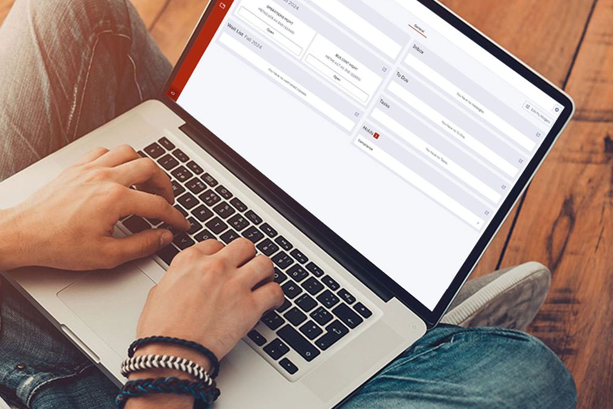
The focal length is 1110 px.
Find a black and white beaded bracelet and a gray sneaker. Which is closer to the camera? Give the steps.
Black and white beaded bracelet: at (166, 364), depth: about 93.1 cm
Gray sneaker: at (501, 298), depth: about 121.3 cm
Compare the depths: 93.1 < 121.3
Closer: black and white beaded bracelet
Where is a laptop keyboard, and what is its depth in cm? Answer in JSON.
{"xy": [292, 265], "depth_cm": 105.0}
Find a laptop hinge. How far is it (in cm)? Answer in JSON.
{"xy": [286, 211], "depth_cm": 108.5}
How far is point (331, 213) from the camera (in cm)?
106.2
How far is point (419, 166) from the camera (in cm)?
101.3
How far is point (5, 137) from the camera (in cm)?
110.0
